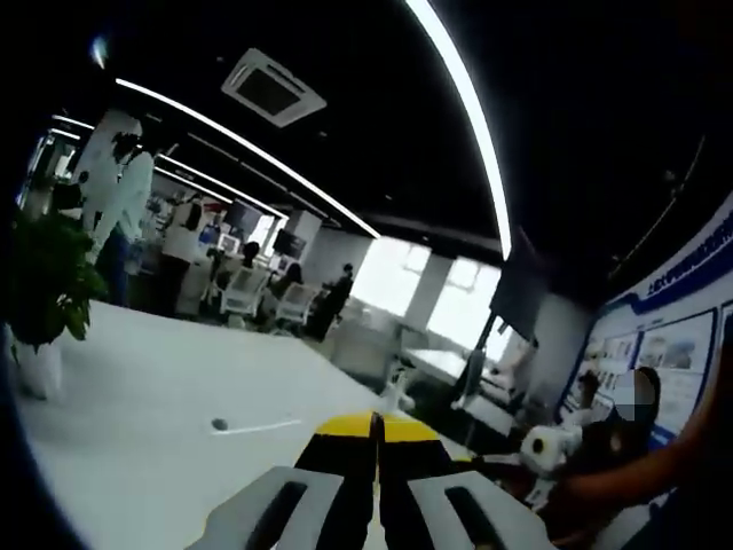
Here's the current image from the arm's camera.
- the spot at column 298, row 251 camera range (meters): 3.51
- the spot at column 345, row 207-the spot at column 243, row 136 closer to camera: spot at column 243, row 136
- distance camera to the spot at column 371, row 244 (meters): 5.74
